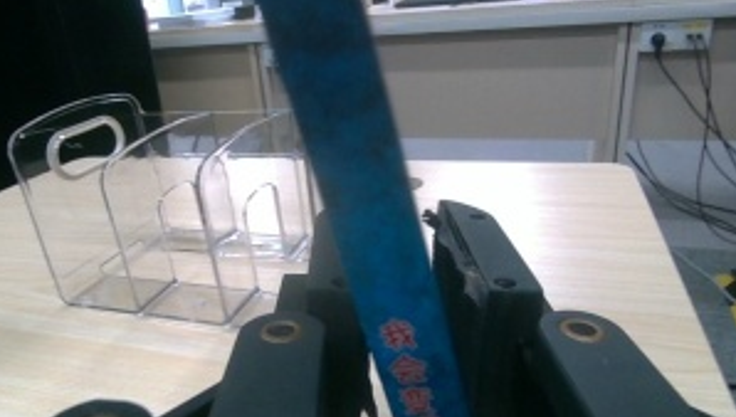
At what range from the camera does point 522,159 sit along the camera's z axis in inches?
69.11

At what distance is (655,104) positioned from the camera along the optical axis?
1.586 m

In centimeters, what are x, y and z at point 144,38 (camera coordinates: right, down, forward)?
(-70.5, -53.8, 166.3)

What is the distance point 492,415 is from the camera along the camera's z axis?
3.09 inches

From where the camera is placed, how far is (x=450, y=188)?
0.595m

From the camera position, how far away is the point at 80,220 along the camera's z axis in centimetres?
42.3

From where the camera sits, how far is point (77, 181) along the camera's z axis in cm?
41.3

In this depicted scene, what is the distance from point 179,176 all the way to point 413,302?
0.417 m

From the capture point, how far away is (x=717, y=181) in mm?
1648

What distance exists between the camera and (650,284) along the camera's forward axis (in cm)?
40.0

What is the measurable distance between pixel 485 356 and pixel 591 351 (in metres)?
0.014

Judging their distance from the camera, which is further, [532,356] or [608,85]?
[608,85]

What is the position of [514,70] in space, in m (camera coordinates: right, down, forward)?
(0.447, -0.423, 1.652)

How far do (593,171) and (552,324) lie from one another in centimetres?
59.4

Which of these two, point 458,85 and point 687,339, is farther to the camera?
point 458,85

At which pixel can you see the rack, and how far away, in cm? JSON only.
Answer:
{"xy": [161, 218], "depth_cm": 42.8}

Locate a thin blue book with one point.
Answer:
(351, 171)

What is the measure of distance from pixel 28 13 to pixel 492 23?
1381 millimetres

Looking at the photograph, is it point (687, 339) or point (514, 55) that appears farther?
point (514, 55)
